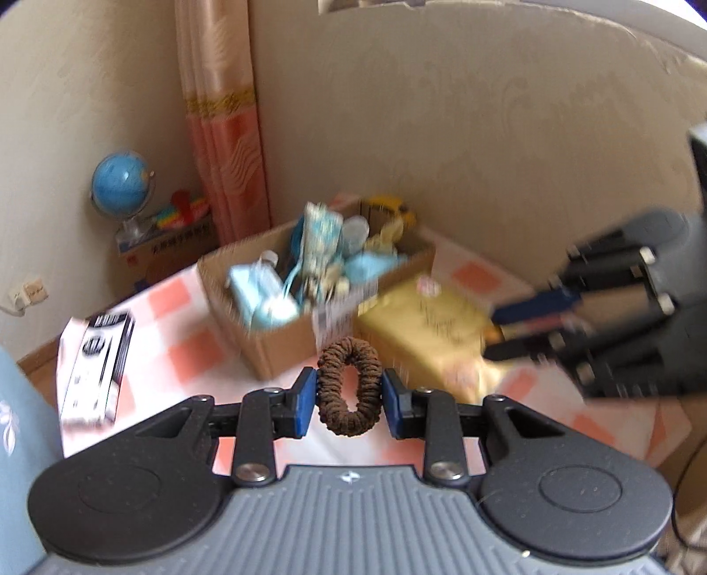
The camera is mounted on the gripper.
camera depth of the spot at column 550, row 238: 0.357m.
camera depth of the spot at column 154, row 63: 0.743m.
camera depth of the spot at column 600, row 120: 0.237m.
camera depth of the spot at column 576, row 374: 0.122m.
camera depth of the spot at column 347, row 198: 0.613m.
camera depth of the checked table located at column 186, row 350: 0.325m.
